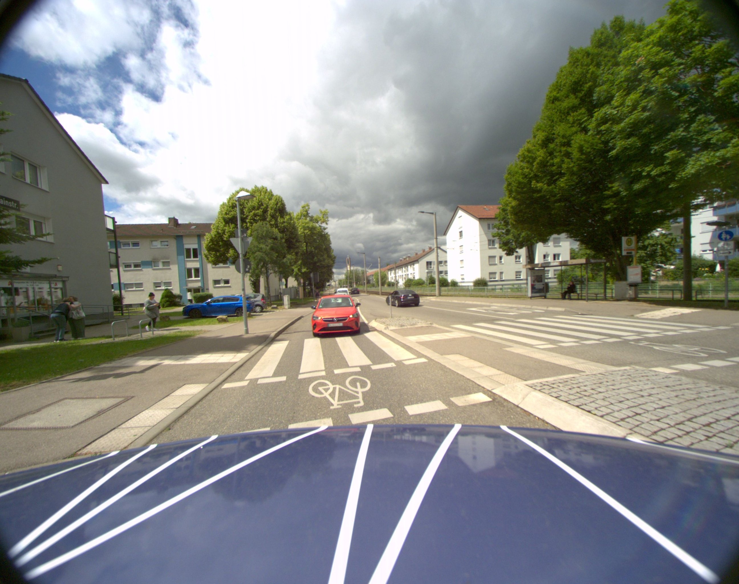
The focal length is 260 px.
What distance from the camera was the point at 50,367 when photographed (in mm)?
6169

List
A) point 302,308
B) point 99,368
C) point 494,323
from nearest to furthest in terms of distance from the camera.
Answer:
point 99,368 → point 494,323 → point 302,308

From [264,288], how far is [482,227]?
3481cm

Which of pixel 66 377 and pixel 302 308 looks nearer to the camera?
pixel 66 377

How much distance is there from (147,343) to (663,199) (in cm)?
1976

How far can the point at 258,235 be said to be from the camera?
969 inches

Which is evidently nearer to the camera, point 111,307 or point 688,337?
point 688,337

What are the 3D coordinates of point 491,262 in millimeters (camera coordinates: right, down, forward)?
(19843, -5292, 42842)

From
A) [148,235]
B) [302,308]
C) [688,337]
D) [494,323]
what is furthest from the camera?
[148,235]

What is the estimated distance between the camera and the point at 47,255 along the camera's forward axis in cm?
1379

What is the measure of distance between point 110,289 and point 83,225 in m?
4.54

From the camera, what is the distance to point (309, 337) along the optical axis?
9.89m

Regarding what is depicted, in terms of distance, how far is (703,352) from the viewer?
18.9ft

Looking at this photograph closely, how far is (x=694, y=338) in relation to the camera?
6780mm

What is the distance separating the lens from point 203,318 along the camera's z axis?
1734 cm

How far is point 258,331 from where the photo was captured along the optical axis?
36.8 feet

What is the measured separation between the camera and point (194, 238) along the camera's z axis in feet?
110

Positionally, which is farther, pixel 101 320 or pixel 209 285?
pixel 209 285

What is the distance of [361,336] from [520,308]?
11042 mm

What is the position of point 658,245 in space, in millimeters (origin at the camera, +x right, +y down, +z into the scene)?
(24767, -4225, 22359)

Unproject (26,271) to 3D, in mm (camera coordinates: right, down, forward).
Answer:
(-10025, -683, 7541)

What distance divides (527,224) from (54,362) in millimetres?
21466

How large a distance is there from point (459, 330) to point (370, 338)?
10.6 feet
